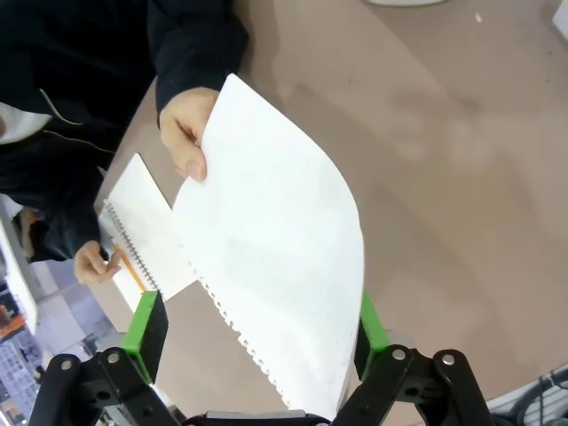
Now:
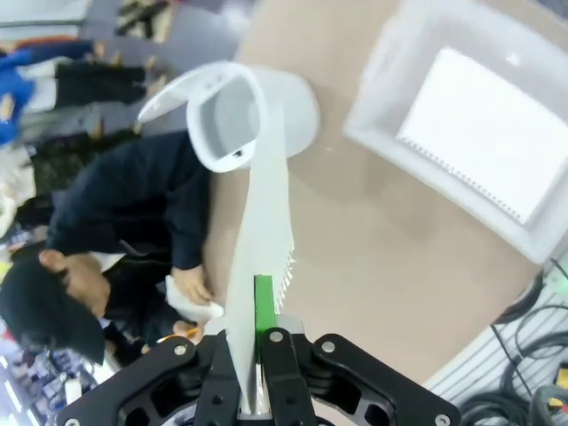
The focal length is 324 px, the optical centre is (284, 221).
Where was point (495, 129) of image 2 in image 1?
out of view
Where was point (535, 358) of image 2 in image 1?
[562, 387]
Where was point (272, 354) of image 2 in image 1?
on the gripper
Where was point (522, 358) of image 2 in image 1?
[552, 384]
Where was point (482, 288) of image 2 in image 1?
out of view
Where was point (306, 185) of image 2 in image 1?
[418, 59]
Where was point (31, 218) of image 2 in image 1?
out of view
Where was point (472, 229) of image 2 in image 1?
out of view
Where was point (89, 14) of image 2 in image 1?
out of view
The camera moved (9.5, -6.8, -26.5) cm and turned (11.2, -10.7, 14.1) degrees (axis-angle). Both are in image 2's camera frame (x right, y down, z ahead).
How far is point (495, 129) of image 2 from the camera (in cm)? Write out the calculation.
Match in image 1: out of view, so can't triangulate
Depth ≈ 33.1 cm
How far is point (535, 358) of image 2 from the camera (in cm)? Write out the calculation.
Match in image 1: (562, 387)
Lens distortion: too large to triangulate
Depth ≈ 46.5 cm
